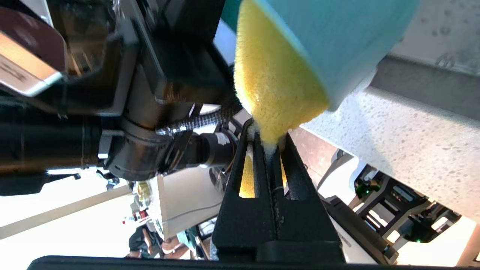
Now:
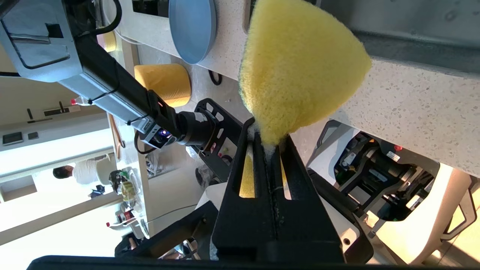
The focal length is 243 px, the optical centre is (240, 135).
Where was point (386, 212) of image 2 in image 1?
[408, 230]
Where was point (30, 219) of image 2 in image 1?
[51, 207]
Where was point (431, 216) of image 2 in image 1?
[460, 242]
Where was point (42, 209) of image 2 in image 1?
[61, 198]
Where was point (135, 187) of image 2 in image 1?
[150, 187]
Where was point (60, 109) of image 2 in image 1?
hidden
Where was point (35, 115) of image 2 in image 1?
hidden
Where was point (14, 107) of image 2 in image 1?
hidden
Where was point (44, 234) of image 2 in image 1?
[64, 222]
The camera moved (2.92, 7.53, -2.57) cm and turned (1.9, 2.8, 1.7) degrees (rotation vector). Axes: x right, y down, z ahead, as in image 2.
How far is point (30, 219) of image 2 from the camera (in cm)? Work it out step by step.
Same point in image 1: (51, 207)
Lens distortion: small
Corrected for the turn = (51, 207) rotated by (-1.9, -2.8, -1.7) degrees = (31, 225)
Disparity in y = 225 - 219 = 6 px, too small to triangulate
Depth ≈ 319.9 cm
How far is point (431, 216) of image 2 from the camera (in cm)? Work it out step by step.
Same point in image 1: (460, 242)
Lens distortion: small
Corrected for the turn = (460, 242) rotated by (-1.9, -2.8, -1.7) degrees = (445, 241)
Disparity in y = 241 - 216 = 25 px
Pixels from centre = 241 - 135 = 106 px
Depth = (focal length × move down - pixels from centre × move ahead) / disparity = (243 × 7.53 - 106 × (-2.57)) / 25 = (1829.79 - (-272.42)) / 25 = 2102.21 / 25 = 84.1 cm
